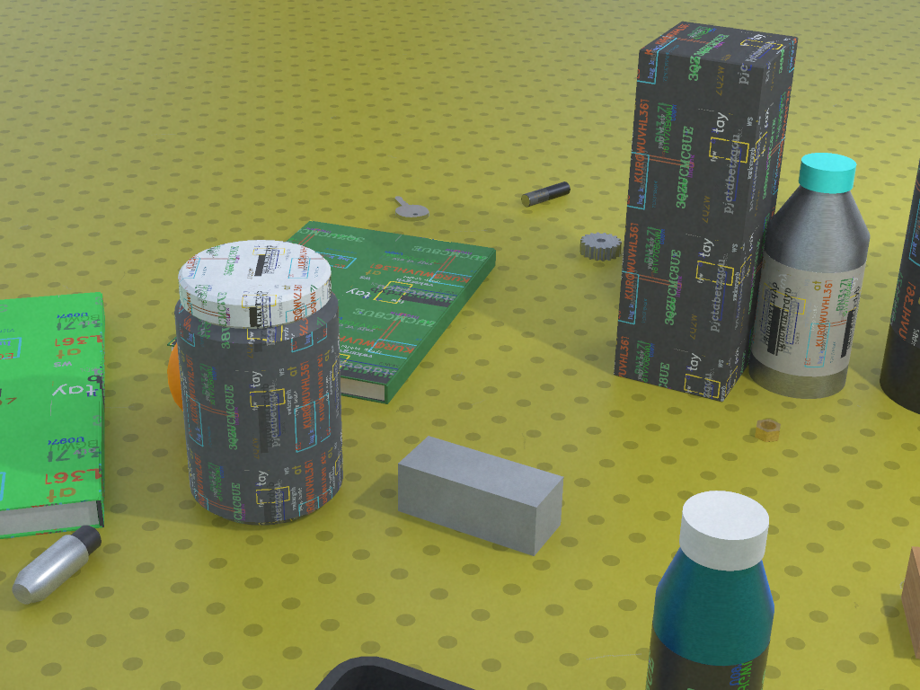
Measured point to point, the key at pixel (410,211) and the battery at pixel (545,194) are 109 millimeters apart.
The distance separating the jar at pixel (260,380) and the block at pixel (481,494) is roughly 120 millimeters.
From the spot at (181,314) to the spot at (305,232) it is 337 millimeters.
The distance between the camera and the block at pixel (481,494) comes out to 659 millimeters.
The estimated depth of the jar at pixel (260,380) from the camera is 633 millimeters.
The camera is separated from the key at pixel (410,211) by 1036 millimeters.
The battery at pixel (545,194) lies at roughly 1060 millimeters from the camera.
